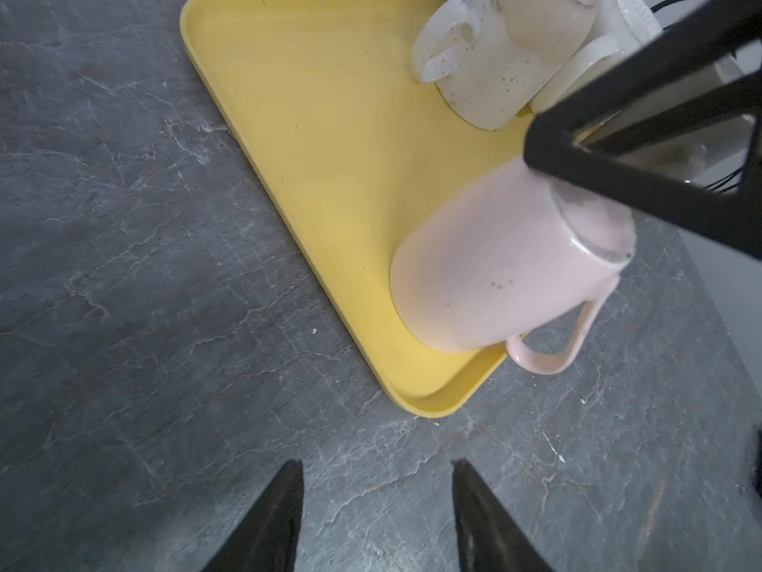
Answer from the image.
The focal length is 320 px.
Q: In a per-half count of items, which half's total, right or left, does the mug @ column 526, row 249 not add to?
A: left
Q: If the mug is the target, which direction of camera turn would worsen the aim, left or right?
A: left
